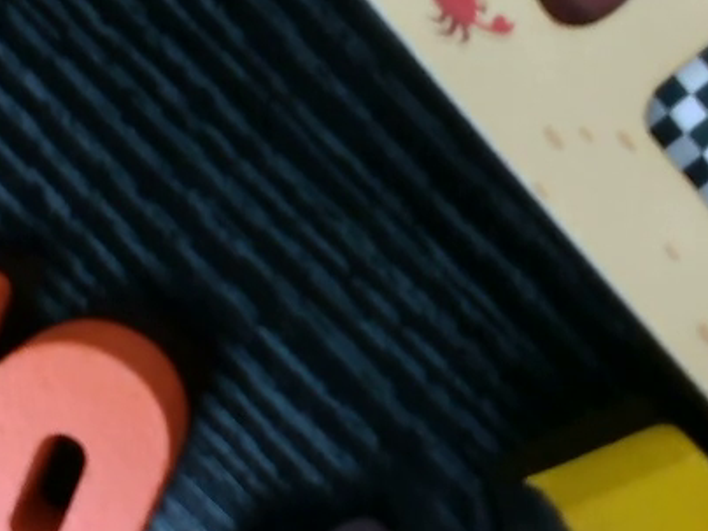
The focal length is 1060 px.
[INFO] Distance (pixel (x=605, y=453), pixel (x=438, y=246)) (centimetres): 2.6
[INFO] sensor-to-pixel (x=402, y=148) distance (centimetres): 10.9
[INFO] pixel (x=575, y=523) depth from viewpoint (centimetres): 10.1
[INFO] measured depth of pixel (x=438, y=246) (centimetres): 11.1
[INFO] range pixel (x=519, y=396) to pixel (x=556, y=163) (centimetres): 2.5
